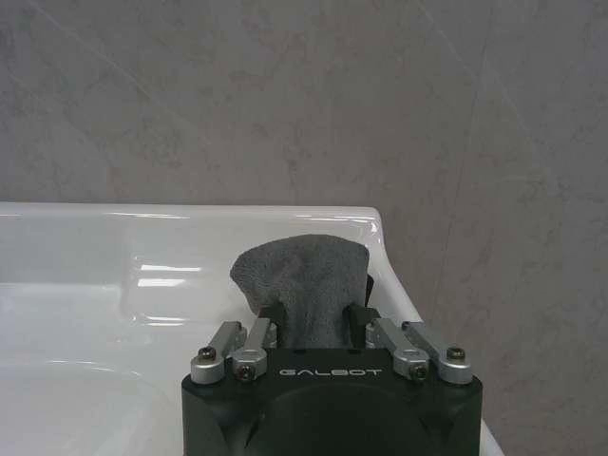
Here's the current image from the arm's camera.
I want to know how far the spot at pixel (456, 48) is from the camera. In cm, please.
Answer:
Somewhere near 30.3 centimeters.
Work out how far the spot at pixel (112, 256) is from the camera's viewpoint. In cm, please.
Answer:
That's 31.8 centimeters.
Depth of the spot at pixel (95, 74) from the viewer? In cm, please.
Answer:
Estimated at 29.2 centimeters.
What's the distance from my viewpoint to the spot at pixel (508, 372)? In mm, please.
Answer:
About 443 millimeters from the camera.
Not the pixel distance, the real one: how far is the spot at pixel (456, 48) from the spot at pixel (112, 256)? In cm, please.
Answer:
Approximately 33.8 centimeters.
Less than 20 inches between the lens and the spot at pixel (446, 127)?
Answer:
Yes.
